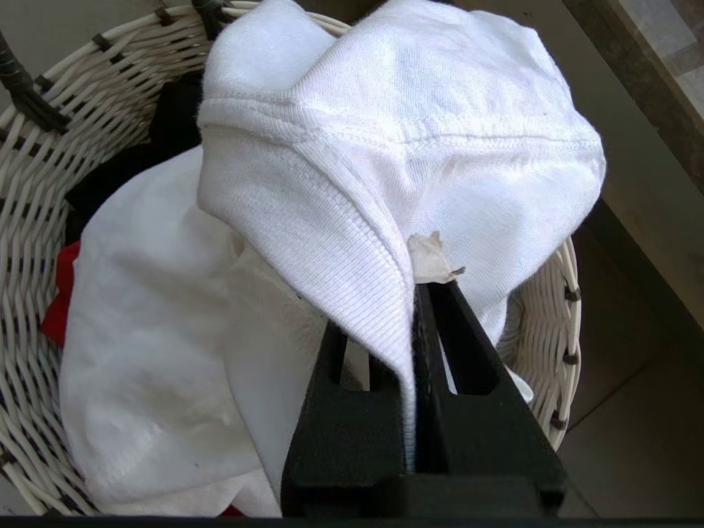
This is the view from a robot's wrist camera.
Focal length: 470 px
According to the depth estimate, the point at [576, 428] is 0.635 m from the camera.
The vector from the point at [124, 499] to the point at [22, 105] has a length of 0.217 m.
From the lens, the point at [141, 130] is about 0.335 m away.
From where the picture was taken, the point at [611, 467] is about 0.636 m away.
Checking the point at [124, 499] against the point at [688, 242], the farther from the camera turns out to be the point at [688, 242].
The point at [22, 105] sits 0.266 m from the camera.
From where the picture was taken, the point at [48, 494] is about 0.280 m away.
